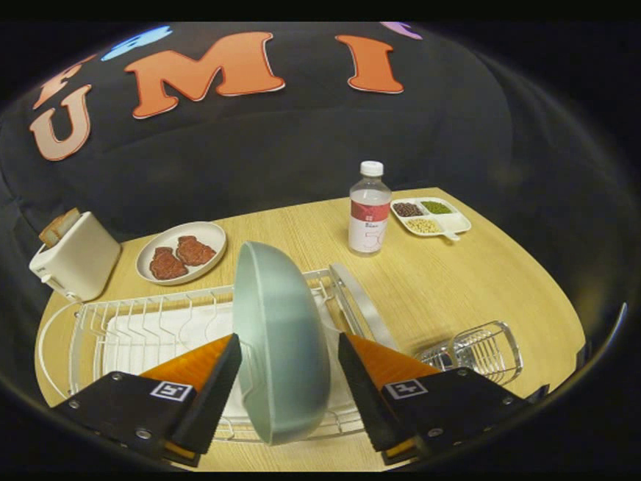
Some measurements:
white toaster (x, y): (76, 256)
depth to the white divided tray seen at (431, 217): 465 millimeters
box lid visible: no
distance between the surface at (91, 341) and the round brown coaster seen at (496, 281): not in frame
